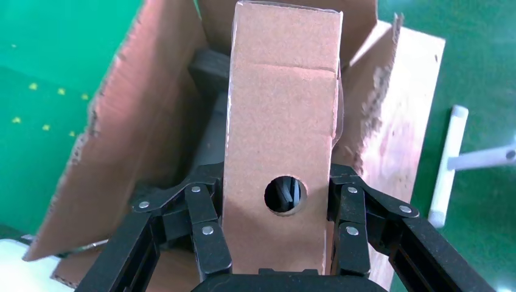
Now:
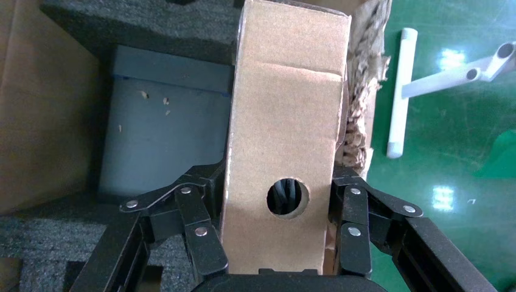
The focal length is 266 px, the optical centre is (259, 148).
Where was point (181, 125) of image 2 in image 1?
hidden
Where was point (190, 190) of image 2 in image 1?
on the gripper
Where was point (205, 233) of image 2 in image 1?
on the gripper
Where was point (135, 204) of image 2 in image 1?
on the gripper
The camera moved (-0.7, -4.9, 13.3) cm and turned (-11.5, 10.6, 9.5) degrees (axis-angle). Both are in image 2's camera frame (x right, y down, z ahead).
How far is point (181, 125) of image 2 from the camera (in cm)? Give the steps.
In image 1: hidden, so can't triangulate
Estimated depth ≈ 37.9 cm
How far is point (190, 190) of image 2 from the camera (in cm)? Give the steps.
In image 1: it moves with the camera, so can't triangulate
Estimated depth ≈ 11.4 cm
